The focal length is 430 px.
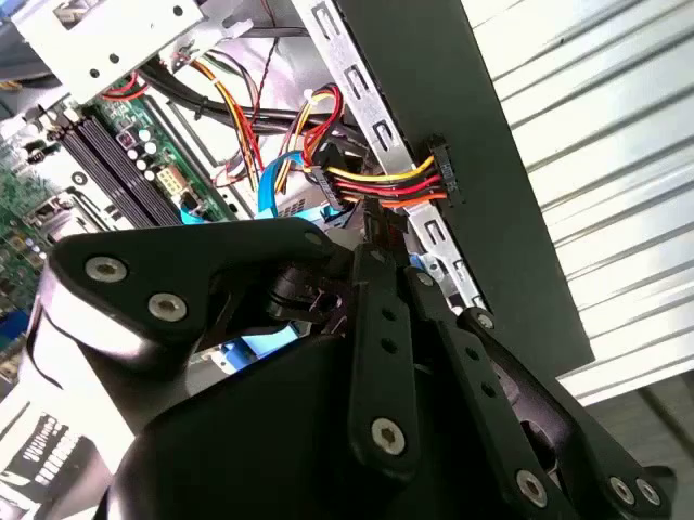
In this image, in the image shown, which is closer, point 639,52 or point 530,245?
point 530,245

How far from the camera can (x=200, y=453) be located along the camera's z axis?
0.185 ft

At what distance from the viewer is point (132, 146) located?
31.6cm

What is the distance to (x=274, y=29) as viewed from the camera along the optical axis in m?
0.282

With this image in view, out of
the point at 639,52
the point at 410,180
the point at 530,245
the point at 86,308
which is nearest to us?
the point at 86,308

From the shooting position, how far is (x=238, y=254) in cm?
9.3

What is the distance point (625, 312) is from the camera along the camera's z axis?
1.363 ft

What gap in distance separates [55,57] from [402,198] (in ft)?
0.459

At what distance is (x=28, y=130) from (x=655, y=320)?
0.573 m

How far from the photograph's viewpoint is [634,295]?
406 mm

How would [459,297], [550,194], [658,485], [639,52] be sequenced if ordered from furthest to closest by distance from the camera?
[550,194] > [639,52] > [459,297] > [658,485]

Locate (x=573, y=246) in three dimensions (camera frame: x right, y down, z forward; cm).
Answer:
(20.5, -1.0, 38.3)

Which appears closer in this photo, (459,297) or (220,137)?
(459,297)

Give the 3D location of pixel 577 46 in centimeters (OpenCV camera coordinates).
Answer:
(16.6, -15.2, 30.4)

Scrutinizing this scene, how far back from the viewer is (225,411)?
2.50 inches

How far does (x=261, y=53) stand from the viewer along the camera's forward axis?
11.84 inches

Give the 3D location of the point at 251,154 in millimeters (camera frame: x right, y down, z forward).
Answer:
(-58, -64, 265)

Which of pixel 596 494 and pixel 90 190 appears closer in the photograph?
pixel 596 494

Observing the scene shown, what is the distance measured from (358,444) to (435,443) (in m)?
0.023

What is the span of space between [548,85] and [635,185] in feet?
0.395

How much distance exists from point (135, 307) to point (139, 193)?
30.1 centimetres

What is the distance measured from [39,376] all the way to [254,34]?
0.896 ft

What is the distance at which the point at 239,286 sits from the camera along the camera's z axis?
9.9cm
